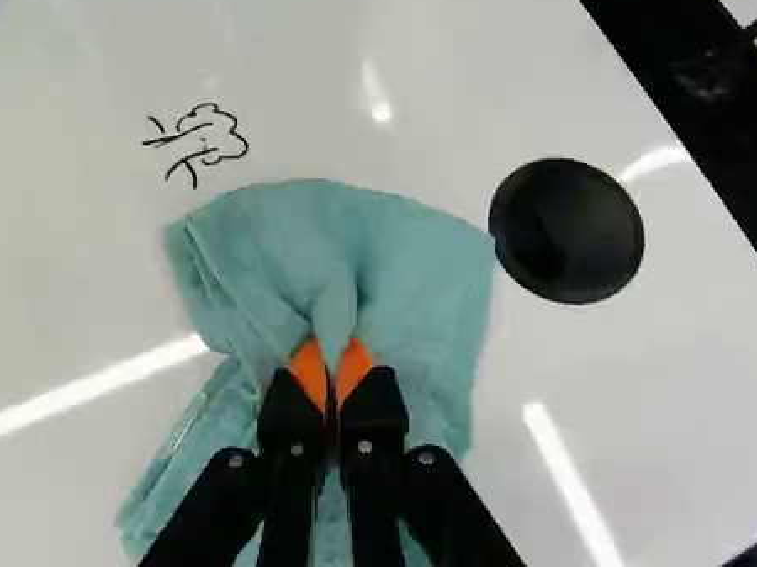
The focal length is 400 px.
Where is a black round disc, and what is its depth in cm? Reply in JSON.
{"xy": [566, 224], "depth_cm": 23.5}
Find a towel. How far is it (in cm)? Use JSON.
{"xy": [278, 263], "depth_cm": 20.4}
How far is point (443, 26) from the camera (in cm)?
27.0
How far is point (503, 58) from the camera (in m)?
0.264
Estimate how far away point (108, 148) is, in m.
0.249
